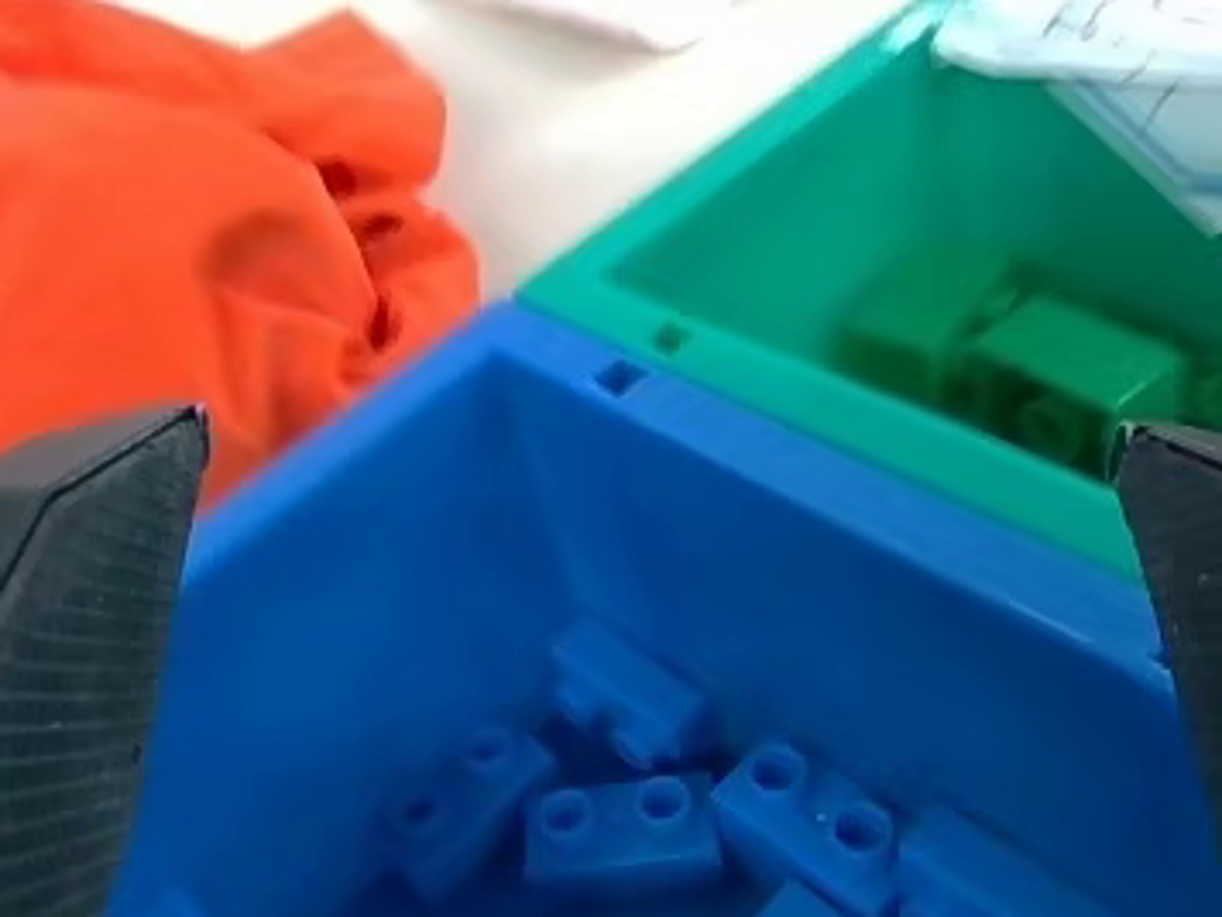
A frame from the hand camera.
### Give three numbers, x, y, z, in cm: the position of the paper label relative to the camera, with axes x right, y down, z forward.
[11.4, -4.8, 23.9]

